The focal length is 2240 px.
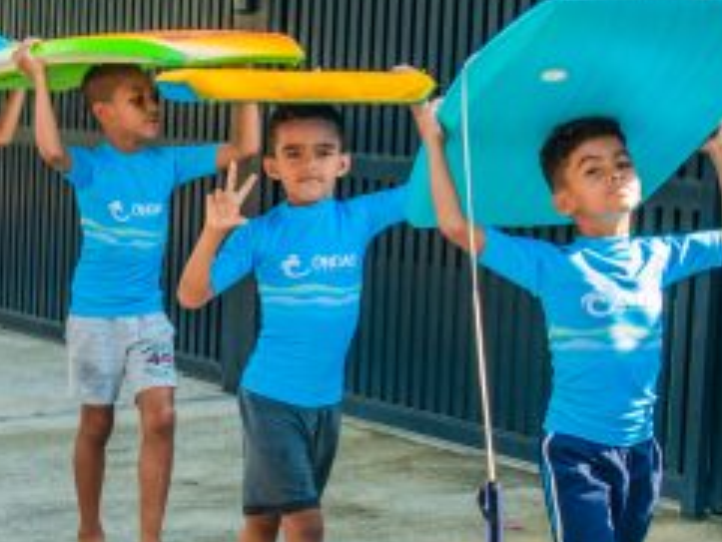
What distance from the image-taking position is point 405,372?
9.62 metres

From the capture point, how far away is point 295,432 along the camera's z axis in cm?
581

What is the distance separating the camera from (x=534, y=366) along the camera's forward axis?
29.2ft

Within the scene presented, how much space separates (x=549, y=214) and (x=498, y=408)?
375cm

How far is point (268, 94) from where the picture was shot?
547 cm

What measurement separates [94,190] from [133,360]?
545 millimetres

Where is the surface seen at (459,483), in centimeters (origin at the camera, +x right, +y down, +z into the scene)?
(38, 82, 866)

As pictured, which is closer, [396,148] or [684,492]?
[684,492]

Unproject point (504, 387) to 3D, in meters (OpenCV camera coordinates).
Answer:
(0.58, 0.47, 9.09)

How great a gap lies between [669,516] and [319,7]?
3217 millimetres

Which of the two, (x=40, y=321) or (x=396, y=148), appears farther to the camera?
(x=40, y=321)

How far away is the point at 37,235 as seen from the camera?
496 inches

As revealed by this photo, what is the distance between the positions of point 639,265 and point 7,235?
8252mm

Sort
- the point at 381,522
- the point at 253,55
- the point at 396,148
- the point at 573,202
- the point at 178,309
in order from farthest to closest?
the point at 178,309, the point at 396,148, the point at 381,522, the point at 253,55, the point at 573,202

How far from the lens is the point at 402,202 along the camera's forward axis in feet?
19.5

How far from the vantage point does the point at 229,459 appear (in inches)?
357

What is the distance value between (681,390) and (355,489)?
4.23 ft

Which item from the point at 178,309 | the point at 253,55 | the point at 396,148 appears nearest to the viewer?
the point at 253,55

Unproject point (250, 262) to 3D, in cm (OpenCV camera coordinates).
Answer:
(-29, -2, 581)

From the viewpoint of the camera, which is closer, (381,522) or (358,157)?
(381,522)

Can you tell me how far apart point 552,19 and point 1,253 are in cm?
863

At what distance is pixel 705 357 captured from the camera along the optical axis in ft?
26.4

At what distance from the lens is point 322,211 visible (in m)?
5.86
